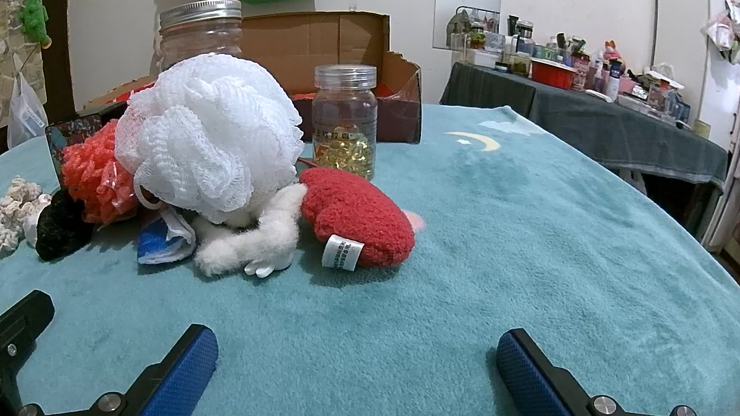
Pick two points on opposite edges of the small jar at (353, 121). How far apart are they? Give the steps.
Real size: about 4.2 cm
Edges: (312, 120), (376, 122)
Apparent size = sqrt((376 - 312)^2 + (122 - 120)^2) = 64 px
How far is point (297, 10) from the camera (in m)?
1.121
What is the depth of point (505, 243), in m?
0.167
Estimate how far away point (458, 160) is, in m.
0.275
